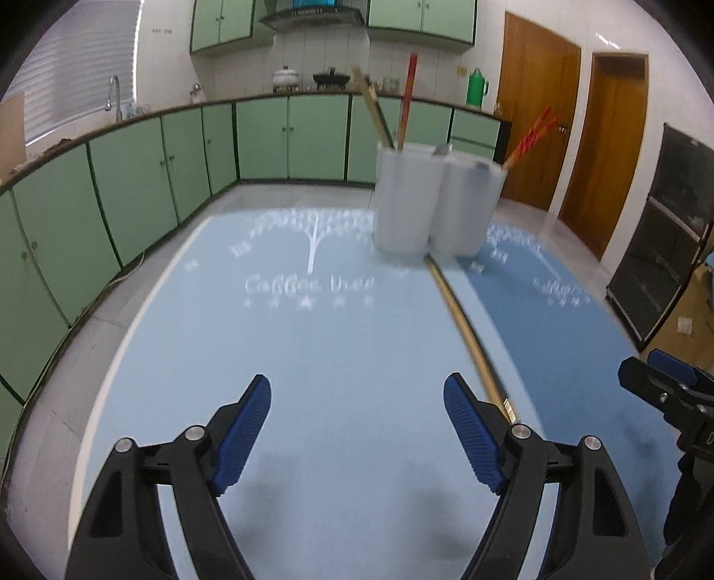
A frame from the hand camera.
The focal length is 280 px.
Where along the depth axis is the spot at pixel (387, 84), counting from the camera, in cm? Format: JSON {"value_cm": 152.2}
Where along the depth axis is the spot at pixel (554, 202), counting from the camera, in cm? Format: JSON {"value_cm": 223.1}
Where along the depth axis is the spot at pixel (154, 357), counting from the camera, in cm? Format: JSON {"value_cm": 18.3}
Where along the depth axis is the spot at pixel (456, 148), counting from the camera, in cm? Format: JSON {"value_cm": 168.8}
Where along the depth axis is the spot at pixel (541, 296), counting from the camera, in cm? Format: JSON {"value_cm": 28.4}
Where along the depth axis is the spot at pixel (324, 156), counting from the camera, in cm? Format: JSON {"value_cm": 186.6}
